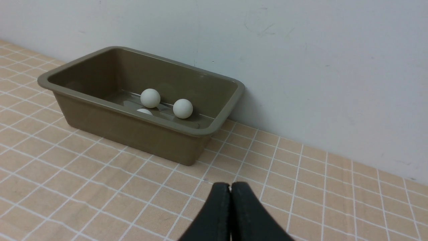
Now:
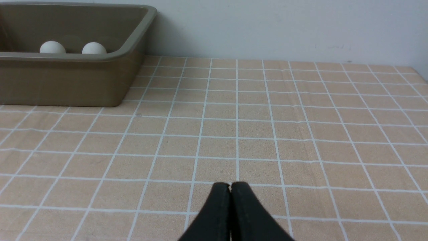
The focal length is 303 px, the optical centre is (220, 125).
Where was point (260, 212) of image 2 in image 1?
on the gripper
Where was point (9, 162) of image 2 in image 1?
[98, 196]
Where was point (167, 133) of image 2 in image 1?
hidden
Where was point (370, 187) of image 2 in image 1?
out of view
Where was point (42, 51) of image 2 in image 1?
[142, 97]
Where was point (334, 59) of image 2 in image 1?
[398, 172]
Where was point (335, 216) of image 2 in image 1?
out of view
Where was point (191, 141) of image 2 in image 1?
hidden
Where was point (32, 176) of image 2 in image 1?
[113, 216]
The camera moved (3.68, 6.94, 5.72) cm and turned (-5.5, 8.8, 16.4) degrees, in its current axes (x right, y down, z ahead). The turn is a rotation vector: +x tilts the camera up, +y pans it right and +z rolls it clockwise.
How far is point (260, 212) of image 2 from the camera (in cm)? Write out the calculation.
In image 1: it moves with the camera, so can't triangulate
Depth ≈ 9.0 cm
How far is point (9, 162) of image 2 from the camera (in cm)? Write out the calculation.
In image 1: (98, 196)
Lens distortion: small
Corrected for the turn = (98, 196) rotated by (5.5, -8.8, -16.4) degrees = (67, 210)
Parallax in x = 67 - 9 = 58 px
Pixels from centre = 67 - 220 = -153 px
Depth = (focal length * move right - pixels from centre * move ahead) / parallax = (303 * 3.68 - (-153) * 5.72) / 58 = (1115.04 - (-875.16)) / 58 = 1990.2 / 58 = 34.3 cm
